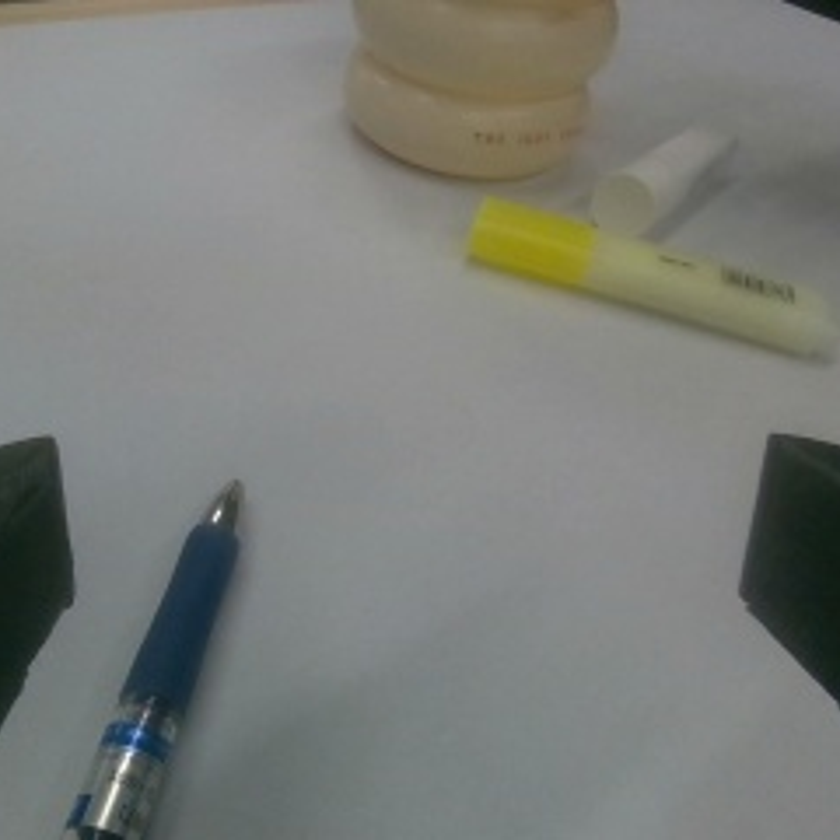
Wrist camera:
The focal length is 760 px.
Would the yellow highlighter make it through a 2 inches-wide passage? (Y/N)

Y

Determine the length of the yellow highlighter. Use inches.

about 4.7 inches

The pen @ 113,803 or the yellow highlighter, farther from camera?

the yellow highlighter

